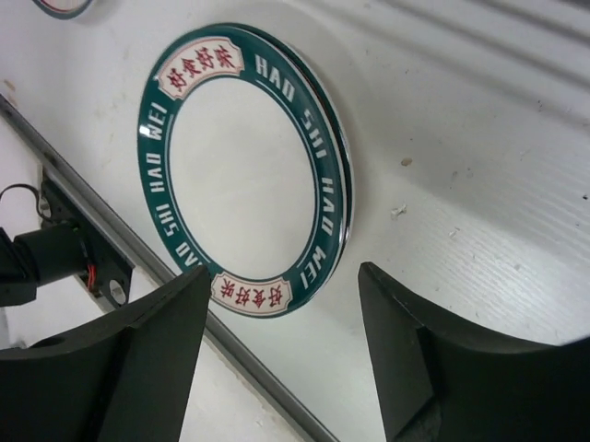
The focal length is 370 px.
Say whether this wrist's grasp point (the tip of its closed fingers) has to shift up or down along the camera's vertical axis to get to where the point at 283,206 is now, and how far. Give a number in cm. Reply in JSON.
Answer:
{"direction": "up", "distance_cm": 3.0}

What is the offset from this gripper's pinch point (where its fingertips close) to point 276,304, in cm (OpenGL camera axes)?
(-0.8, -3.2, -8.4)

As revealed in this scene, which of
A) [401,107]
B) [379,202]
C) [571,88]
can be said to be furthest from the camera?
[379,202]

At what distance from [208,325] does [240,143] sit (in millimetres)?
185

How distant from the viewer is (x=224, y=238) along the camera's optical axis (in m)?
0.268

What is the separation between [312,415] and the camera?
284 mm

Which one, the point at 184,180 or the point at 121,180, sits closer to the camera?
the point at 184,180

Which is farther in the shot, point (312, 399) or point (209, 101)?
point (312, 399)

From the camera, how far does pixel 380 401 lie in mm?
114

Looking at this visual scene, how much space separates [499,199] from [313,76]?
0.341 feet

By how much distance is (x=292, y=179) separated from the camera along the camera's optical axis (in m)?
0.218

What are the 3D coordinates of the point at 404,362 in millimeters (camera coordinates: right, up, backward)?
(26, -33, -87)

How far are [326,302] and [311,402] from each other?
0.314ft

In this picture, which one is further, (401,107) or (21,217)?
(21,217)

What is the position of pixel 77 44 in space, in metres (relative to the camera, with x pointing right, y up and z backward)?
(-0.203, 0.166, -0.334)

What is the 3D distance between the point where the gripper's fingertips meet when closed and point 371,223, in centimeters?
7.5

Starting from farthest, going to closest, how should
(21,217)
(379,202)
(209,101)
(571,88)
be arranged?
(21,217) → (209,101) → (379,202) → (571,88)

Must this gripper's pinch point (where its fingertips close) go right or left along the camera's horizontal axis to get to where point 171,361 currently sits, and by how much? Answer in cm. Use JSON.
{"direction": "left", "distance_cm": 3.0}

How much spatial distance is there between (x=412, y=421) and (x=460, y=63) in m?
0.144

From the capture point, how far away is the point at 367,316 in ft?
0.438

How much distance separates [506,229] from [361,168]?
7.6cm

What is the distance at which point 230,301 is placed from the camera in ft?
0.856

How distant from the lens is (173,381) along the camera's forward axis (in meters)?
0.104

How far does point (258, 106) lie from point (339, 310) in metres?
0.137

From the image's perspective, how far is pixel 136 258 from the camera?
377 millimetres

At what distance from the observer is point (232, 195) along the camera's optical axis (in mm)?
250

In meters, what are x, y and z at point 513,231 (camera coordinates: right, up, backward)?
(0.098, -0.004, -0.163)
